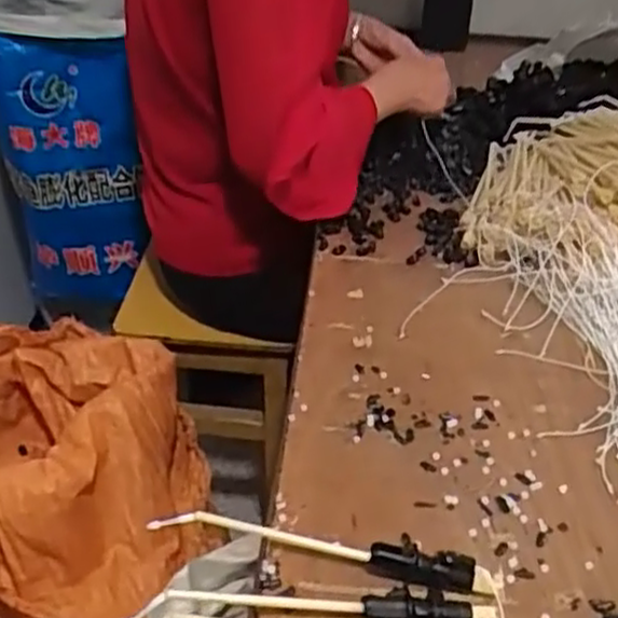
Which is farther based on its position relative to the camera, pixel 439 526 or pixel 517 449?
pixel 517 449

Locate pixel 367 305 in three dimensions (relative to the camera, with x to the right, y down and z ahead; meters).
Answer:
(0.056, -0.003, 0.774)

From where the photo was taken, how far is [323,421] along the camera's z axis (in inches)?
25.10

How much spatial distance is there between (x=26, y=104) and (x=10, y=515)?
25.11 inches

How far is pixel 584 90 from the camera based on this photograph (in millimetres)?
1084

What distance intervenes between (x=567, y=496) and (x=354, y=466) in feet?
0.517

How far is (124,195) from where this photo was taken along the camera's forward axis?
127.3 centimetres

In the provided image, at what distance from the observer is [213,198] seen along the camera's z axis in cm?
93.6

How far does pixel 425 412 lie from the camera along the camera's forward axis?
64.5cm

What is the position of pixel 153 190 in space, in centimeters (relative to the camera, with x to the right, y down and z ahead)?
(-19.1, -14.6, 100.2)

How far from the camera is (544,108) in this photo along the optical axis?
108.1 centimetres

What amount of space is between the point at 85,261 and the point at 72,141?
0.190 meters

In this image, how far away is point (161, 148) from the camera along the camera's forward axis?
933 millimetres

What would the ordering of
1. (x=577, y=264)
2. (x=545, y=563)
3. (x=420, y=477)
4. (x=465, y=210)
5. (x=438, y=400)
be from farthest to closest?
(x=465, y=210), (x=577, y=264), (x=438, y=400), (x=420, y=477), (x=545, y=563)

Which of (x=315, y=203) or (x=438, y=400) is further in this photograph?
(x=315, y=203)

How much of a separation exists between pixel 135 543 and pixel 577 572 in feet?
1.607

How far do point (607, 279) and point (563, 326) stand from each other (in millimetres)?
63

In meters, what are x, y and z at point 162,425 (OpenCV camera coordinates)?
(-0.165, 0.131, 0.911)

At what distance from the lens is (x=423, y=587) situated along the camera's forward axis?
0.503 m

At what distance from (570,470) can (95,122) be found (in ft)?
2.952

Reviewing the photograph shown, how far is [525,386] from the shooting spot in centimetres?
68.3

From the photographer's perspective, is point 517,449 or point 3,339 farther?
point 3,339

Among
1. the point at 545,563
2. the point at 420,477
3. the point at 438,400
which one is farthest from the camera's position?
the point at 438,400
